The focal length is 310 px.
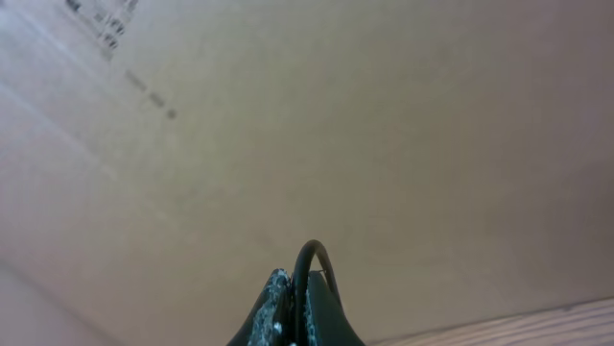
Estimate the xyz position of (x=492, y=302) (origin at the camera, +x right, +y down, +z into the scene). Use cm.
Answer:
(26.4, 18.3, 43.2)

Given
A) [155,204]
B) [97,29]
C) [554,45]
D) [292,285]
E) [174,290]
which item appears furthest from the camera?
[174,290]

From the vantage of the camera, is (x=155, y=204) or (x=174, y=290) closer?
(x=155, y=204)

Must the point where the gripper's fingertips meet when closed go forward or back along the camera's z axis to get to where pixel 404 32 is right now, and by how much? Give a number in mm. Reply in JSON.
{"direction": "forward", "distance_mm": 183}

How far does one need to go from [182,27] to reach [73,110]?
240mm

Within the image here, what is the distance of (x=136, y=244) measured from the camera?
1.965ft

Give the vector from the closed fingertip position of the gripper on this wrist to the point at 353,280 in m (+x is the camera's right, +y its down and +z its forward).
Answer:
(0.077, 0.135, 0.391)

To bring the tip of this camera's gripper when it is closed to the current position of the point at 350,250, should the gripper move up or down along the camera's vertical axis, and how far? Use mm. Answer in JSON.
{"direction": "down", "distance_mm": 79}

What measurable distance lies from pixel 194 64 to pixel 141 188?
0.823ft

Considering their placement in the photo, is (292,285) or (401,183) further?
(401,183)

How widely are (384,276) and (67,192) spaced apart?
1.881 ft

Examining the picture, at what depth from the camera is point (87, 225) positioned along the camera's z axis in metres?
0.608

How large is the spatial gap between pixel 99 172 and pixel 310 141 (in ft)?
1.214

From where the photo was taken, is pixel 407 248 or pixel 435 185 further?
pixel 407 248

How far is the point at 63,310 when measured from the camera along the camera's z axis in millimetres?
944

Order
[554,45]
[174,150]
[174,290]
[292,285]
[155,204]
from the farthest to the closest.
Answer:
[174,290], [155,204], [174,150], [554,45], [292,285]

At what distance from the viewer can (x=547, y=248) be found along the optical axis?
36.2cm

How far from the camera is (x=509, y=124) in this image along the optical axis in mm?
298

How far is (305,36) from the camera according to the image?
30.2 cm

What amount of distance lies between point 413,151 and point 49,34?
459mm

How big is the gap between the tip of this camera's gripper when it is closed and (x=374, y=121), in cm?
26.4

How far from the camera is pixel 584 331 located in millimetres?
370

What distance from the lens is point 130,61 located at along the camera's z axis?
1.215 feet

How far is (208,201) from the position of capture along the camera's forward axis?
0.471 m

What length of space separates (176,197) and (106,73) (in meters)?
0.197

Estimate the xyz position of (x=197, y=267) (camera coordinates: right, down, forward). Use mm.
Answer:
(-202, 181, 584)

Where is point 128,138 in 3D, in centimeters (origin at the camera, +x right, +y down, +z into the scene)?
(-25.3, -4.7, 44.3)
